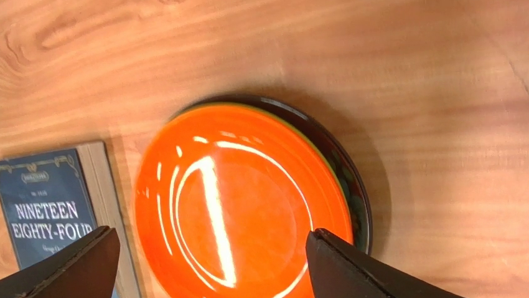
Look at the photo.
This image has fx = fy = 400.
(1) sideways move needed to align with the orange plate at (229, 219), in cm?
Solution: Right: 1.2 cm
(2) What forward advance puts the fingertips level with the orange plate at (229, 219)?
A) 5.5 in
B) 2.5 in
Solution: B) 2.5 in
